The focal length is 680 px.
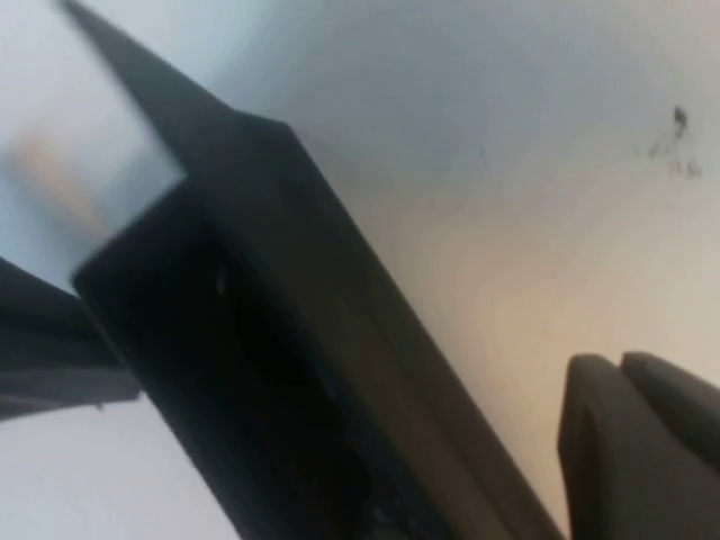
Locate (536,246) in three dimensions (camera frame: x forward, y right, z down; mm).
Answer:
(191, 50, -11)

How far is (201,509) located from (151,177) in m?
0.11

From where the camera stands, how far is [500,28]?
0.18m

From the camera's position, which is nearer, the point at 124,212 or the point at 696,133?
the point at 696,133

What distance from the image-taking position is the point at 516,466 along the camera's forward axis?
20.1cm

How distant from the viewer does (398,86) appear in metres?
0.20

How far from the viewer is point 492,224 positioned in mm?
194

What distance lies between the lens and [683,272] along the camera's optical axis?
18.0 centimetres

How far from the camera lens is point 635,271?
18.4 cm

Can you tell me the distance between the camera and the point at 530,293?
194mm

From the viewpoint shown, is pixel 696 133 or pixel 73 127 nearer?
pixel 696 133

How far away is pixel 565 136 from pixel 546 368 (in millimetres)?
65

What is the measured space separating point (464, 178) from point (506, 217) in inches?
0.65

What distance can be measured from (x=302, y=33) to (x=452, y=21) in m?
0.05

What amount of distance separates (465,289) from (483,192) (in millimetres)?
28

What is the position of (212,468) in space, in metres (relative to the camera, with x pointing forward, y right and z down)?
(0.192, -0.041, 0.051)

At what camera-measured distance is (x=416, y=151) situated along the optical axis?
199mm

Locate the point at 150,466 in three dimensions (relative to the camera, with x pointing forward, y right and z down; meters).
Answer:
(0.231, -0.070, 0.061)

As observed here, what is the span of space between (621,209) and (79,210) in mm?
178

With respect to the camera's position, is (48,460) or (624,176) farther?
(48,460)

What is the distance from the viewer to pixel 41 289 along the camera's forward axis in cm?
20.4
